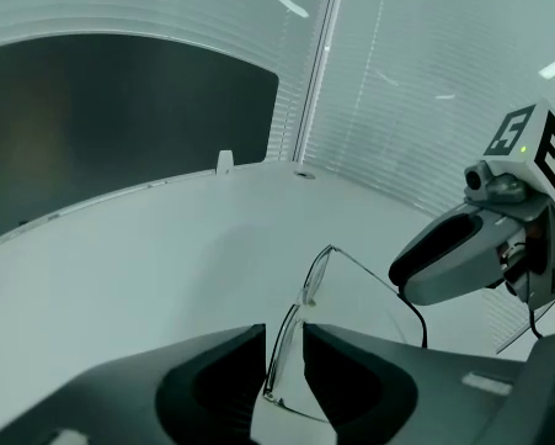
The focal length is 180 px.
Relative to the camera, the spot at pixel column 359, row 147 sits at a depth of 56.5 centimeters.
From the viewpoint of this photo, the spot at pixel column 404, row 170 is 50.1 centimeters away.
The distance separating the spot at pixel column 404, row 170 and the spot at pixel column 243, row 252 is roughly 55.5 centimeters.
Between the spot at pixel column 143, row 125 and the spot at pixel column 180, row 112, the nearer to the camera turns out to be the spot at pixel column 143, row 125.
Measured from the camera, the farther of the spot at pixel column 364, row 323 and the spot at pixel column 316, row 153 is the spot at pixel column 316, row 153.
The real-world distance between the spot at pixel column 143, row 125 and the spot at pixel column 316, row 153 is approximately 55.9 centimeters.
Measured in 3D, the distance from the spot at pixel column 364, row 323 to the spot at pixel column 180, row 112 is 41.1 centimeters.
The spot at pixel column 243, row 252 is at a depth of 22.1 centimeters.
